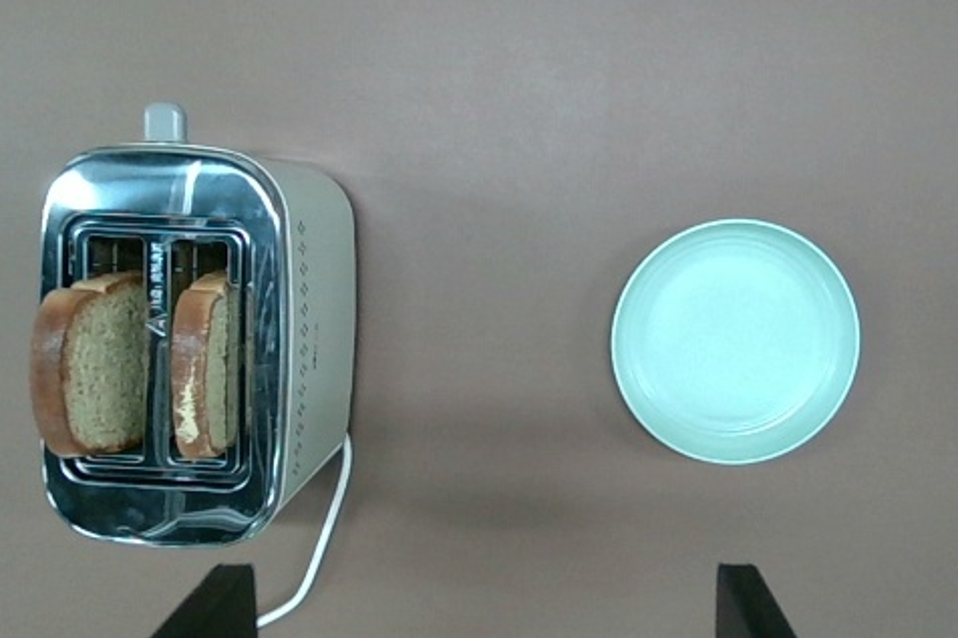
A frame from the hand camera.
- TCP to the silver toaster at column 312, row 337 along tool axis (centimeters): 36.1
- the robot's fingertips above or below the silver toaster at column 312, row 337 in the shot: below
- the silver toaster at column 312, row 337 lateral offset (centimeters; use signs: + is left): 14.2
